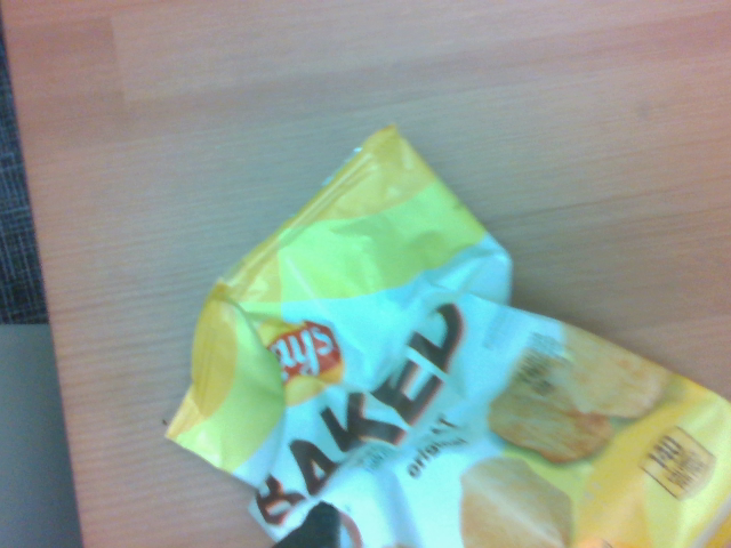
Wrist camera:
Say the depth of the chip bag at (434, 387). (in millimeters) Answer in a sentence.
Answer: Measured from the camera, the chip bag at (434, 387) is 190 mm away.
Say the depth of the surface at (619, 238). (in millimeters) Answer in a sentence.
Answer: Measured from the camera, the surface at (619, 238) is 221 mm away.
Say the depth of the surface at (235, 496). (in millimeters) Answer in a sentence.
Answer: Measured from the camera, the surface at (235, 496) is 207 mm away.
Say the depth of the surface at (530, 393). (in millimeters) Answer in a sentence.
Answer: Measured from the camera, the surface at (530, 393) is 192 mm away.
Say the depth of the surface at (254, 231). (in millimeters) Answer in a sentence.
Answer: Measured from the camera, the surface at (254, 231) is 215 mm away.
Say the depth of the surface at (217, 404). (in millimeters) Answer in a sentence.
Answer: Measured from the camera, the surface at (217, 404) is 195 mm away.
